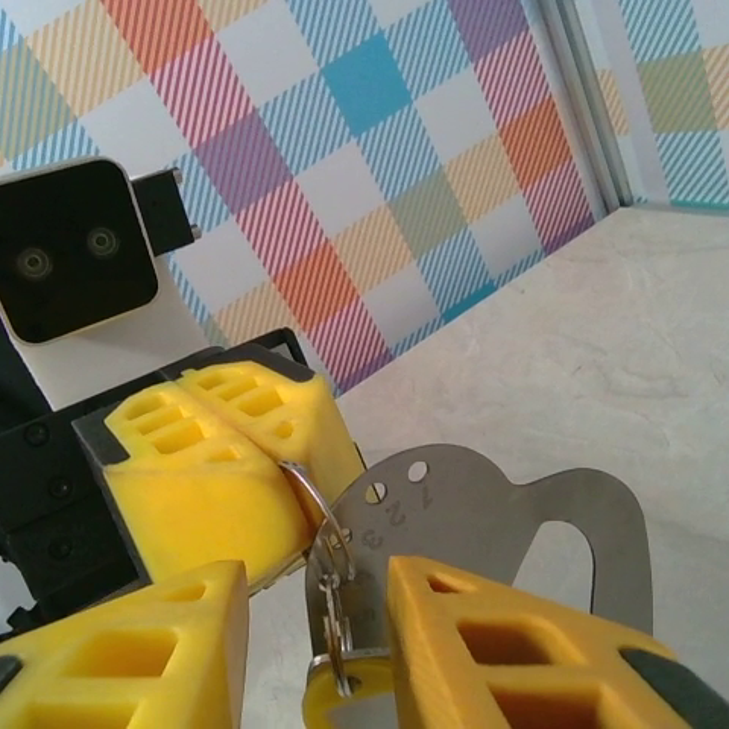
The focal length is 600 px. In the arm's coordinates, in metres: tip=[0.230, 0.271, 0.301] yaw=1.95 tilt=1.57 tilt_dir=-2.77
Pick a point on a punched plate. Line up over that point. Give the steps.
Punched plate: at (445, 504)
Going straight down, the gripper lands at: (321, 600)
Offset right in the image ≈ 0.023 m
Offset up in the image ≈ 0.012 m
Image right, in the arm's axes = (cos(yaw), sin(yaw)) = (cos(1.95), sin(1.95)) = (-0.370, 0.929)
Image up, in the arm's axes = (-sin(yaw), cos(yaw)) = (-0.929, -0.370)
Move = offset right * image right + offset up * image up = 0.023 * (-0.370, 0.929) + 0.012 * (-0.929, -0.370) = (-0.020, 0.017) m
New position = tip + move = (0.230, 0.271) + (-0.020, 0.017) = (0.210, 0.288) m
Distance to move = sqrt((-0.020)^2 + 0.017^2) = 0.026 m
Lined up to begin with (within 0.02 m)? 0.026 >= 0.02, so no
